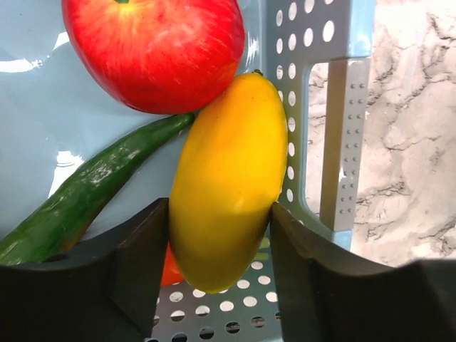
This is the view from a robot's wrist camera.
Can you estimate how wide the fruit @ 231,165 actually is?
5 cm.
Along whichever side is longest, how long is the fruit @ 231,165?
12 cm.
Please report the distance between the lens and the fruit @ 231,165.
13 cm.
